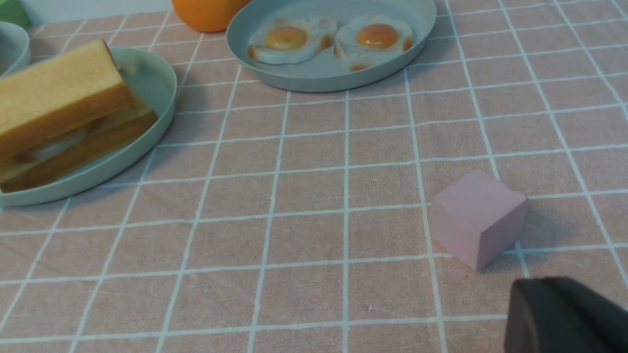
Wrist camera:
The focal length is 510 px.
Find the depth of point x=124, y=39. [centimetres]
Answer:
around 54.2 cm
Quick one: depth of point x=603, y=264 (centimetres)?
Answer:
around 26.4 cm
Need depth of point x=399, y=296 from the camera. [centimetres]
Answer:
around 26.9 cm
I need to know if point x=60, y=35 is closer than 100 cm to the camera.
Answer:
yep
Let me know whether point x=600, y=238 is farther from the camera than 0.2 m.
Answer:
yep
